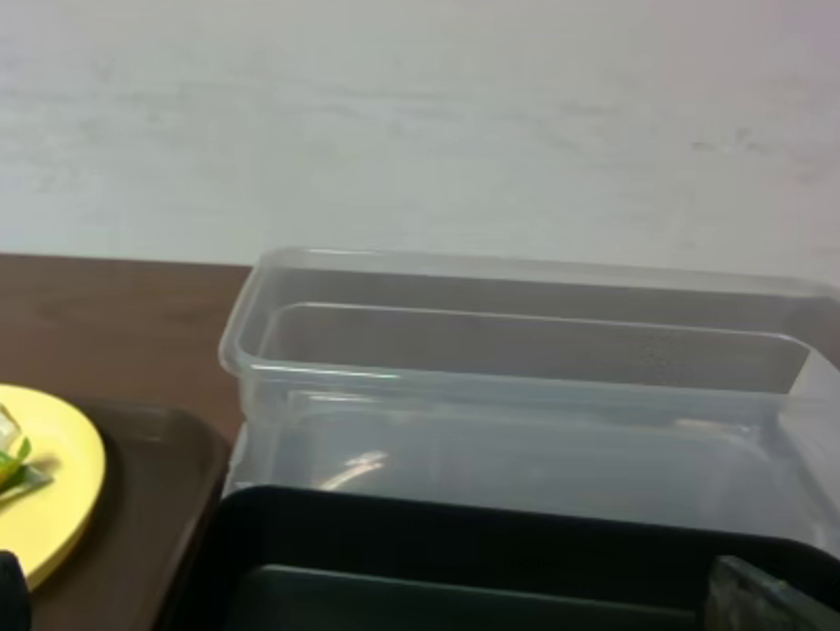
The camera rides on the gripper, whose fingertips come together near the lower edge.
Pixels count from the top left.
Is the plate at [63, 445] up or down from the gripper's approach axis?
Move down.

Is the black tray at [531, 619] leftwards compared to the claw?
No.

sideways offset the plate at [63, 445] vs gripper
Should be 15.6 centimetres to the left.

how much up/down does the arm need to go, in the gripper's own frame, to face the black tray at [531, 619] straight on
15.2 centimetres down.

